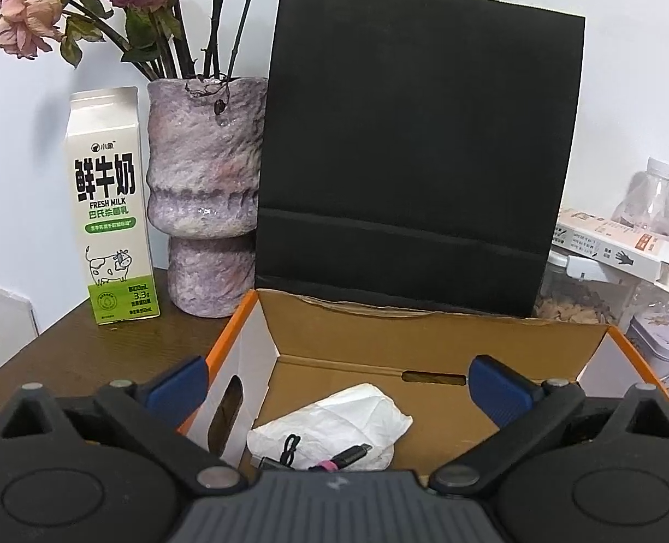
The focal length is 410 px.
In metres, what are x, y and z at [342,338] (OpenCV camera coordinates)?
(0.006, 0.057, 0.345)

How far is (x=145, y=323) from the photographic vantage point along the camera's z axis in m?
0.396

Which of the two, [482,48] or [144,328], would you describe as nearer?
[482,48]

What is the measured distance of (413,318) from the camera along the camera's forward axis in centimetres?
33.0

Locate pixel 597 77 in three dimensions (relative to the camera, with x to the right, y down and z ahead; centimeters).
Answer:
(28.4, -20.7, 33.5)

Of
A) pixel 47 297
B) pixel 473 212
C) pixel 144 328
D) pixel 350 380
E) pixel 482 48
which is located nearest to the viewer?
pixel 482 48

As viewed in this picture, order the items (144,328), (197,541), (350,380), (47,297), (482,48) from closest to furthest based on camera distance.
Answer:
(197,541) → (482,48) → (350,380) → (144,328) → (47,297)

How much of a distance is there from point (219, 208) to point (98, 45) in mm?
349

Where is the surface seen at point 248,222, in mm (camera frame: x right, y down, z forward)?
(-81, -46, 373)

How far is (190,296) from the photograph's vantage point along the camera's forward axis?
40.5 cm

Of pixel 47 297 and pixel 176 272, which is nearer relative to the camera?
pixel 176 272

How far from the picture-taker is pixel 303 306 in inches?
13.22

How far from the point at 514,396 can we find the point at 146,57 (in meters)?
0.382

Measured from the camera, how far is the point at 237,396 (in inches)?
10.58

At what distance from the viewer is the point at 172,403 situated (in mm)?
110

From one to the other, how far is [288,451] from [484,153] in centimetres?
25.9

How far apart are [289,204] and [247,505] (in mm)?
309

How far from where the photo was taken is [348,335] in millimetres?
343

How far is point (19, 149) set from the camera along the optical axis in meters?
0.528

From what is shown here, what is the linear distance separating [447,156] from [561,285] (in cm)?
16.3

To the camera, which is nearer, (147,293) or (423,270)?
(423,270)

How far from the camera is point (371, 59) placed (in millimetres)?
289

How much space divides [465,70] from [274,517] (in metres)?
0.313
